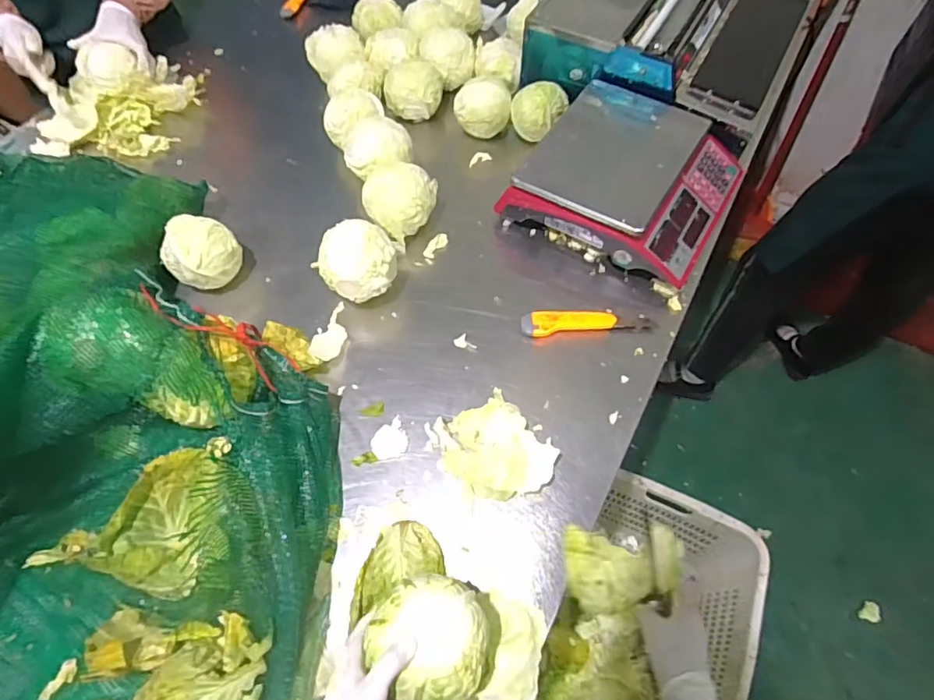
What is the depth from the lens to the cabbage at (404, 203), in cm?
88.8
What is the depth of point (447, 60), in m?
1.010
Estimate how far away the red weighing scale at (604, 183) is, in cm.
90.7
